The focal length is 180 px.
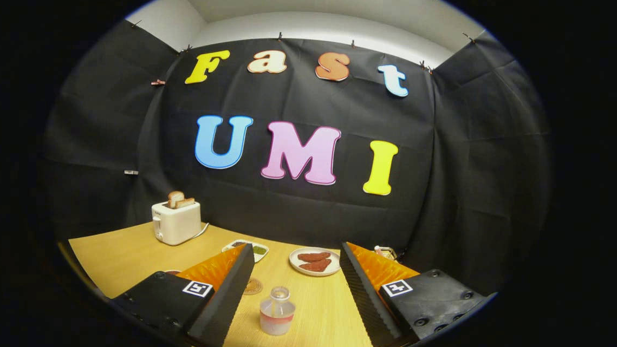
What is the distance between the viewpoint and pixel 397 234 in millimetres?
779

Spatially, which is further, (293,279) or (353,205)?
(353,205)

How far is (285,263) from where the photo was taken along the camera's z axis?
1.733ft

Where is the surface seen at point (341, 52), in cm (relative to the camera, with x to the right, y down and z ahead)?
(21.0, -84.4, 82.3)

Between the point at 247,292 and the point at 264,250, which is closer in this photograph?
the point at 247,292

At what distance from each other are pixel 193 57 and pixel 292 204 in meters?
1.409

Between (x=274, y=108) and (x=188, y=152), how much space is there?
1.774ft

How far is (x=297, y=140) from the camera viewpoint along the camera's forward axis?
31.14 inches

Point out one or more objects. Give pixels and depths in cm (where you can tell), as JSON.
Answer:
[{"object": "round coaster", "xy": [253, 286], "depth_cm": 34.7}, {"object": "white plate", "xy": [315, 262], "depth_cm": 54.8}, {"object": "small clear bottle", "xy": [277, 311]}, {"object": "white toaster", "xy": [176, 222], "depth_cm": 47.9}, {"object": "light wooden table", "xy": [123, 258]}]

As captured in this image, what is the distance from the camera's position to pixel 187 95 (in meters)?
0.817

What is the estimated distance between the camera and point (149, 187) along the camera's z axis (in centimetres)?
80.1

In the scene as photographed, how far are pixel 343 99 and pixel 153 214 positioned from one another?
101.6 centimetres

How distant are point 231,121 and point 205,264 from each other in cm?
86.1

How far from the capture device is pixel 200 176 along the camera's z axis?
794 mm

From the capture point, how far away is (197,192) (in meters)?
0.792

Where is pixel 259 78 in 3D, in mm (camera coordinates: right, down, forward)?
(-260, -594, 814)

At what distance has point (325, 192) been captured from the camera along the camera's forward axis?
0.783 metres

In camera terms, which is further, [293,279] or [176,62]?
[176,62]
